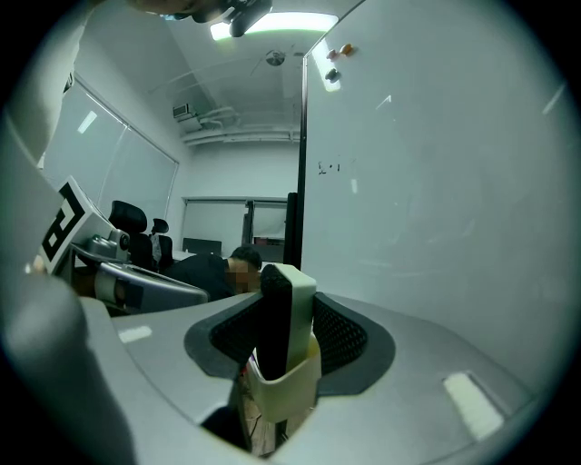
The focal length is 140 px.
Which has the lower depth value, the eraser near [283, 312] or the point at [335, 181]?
the eraser near [283, 312]
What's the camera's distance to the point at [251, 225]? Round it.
around 2.3 m
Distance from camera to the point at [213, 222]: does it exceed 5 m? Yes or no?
no
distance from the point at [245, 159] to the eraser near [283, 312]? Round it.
around 2.7 m
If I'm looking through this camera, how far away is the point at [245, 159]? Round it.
around 2.2 m
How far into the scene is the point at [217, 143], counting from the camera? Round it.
around 2.3 m
